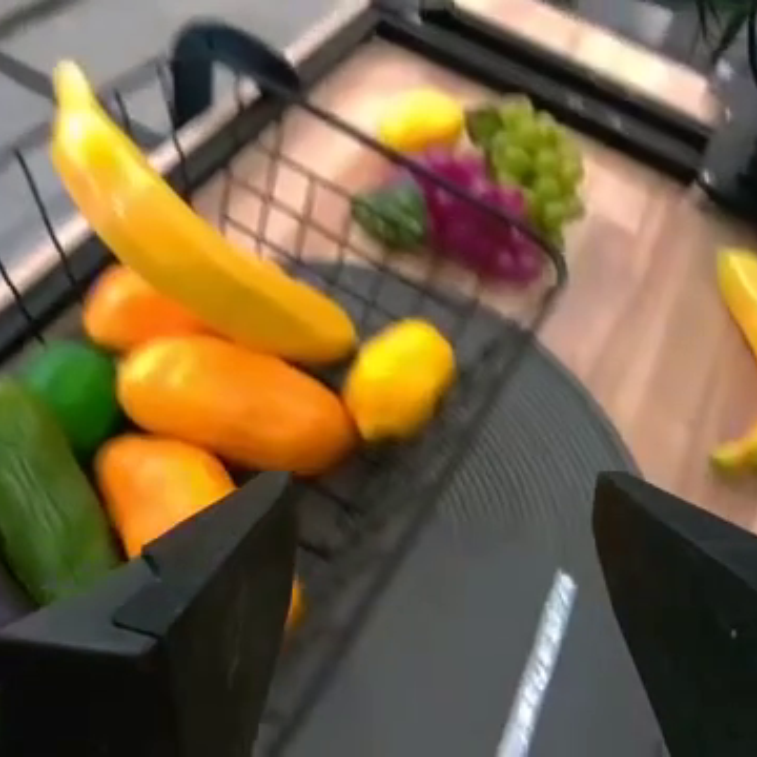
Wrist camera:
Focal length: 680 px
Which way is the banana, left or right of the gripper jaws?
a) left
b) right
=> a
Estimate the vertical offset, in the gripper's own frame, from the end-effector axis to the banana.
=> 0.7 in up
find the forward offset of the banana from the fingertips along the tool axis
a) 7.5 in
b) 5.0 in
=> a
